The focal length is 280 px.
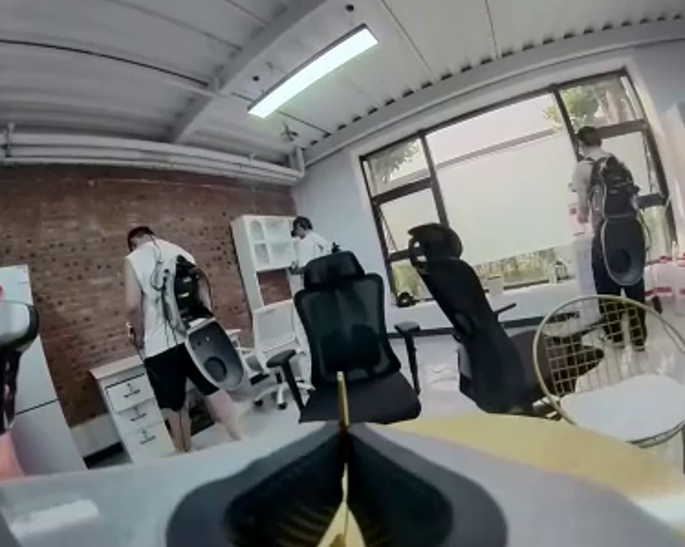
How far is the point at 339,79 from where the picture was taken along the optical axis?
8.742 feet

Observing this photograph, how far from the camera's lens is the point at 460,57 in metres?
2.502

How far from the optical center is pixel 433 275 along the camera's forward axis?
1091 millimetres

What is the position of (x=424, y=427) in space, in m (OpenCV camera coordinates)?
(0.150, 0.279, 0.450)

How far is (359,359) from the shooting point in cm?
146.1

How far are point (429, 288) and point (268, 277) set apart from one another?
2.711m

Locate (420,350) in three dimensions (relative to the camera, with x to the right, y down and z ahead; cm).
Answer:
(95.9, 93.9, 324.5)

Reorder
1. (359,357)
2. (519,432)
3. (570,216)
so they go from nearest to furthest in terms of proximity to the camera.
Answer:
(519,432) → (359,357) → (570,216)

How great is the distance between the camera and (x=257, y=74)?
88.81 inches

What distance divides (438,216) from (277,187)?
2.433 m

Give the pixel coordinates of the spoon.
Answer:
(337,540)

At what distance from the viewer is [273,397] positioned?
100.80 inches

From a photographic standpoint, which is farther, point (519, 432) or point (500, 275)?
point (500, 275)

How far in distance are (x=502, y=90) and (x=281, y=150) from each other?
10.219 ft

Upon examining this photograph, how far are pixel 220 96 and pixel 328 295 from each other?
2.051m

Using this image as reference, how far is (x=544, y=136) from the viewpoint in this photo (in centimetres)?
267.6

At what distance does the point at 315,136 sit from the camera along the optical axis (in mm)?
3844

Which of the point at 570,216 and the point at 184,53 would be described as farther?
the point at 570,216
